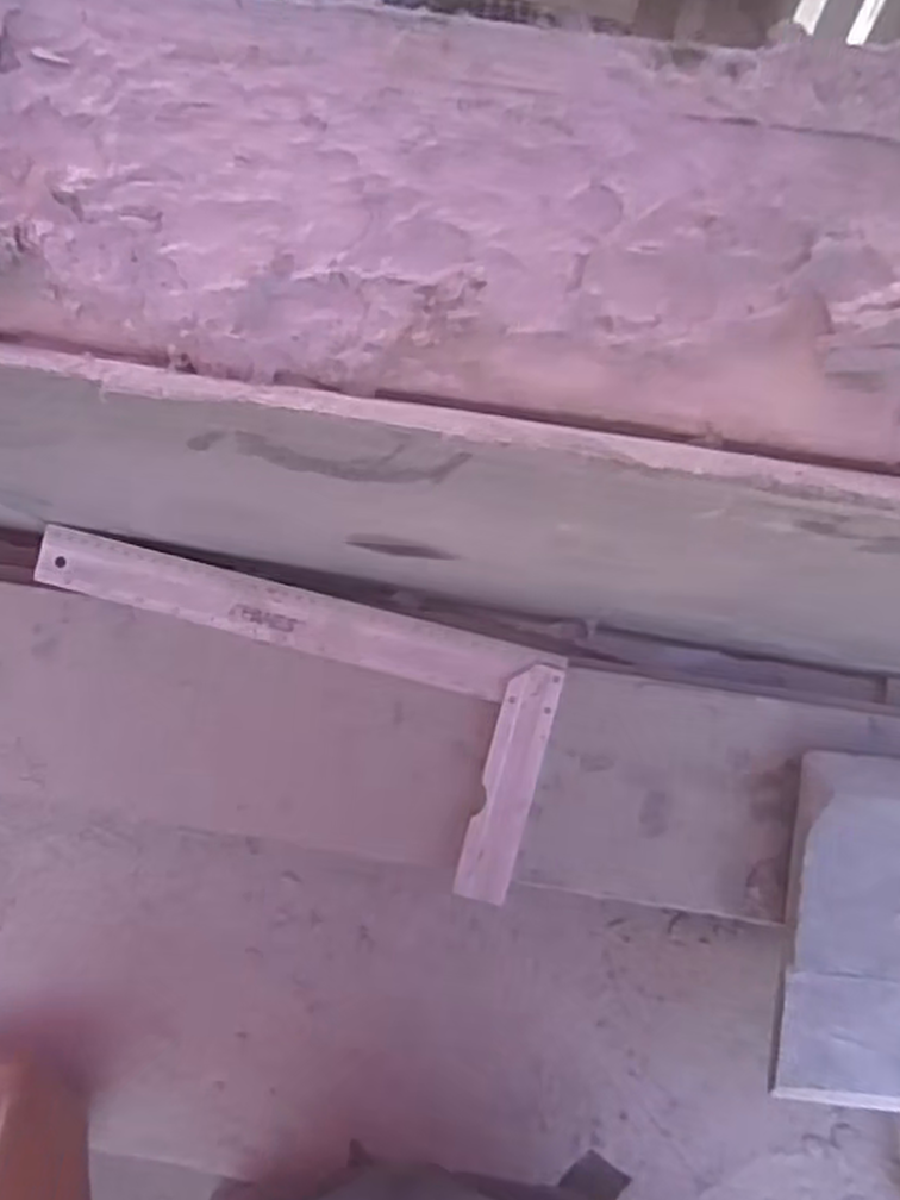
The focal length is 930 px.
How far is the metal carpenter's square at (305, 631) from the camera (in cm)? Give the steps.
Edges: (33, 577), (556, 715)
Actual size: about 35.5 cm
Size in the image = sqrt((556 - 33)^2 + (715 - 577)^2) = 541 px
Distance from the camera = focal length * actual size / size in the image = 930 * 35.5 / 541 = 61.0 cm
